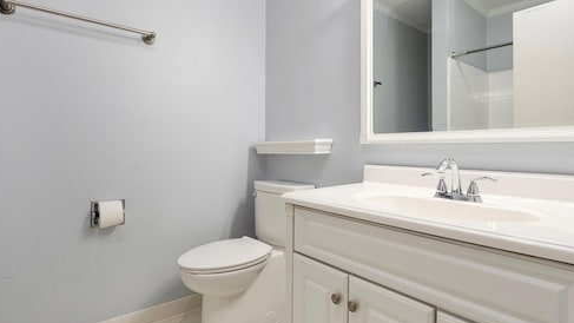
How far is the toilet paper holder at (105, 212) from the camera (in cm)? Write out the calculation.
Endpoints: (89, 213), (125, 213)
Physical span ~ 17.6 cm
Apparent span = 125 - 89 = 36 px
Focal length ~ 300 px
Distance = focal length * physical span / apparent span = 300 * 17.6 / 36 = 146.7 cm
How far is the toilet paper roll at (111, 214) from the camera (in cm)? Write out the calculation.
Endpoints: (111, 200), (111, 227)
Physical span ~ 13.3 cm
Apparent span = 227 - 200 = 27 px
Distance = focal length * physical span / apparent span = 300 * 13.3 / 27 = 147.8 cm
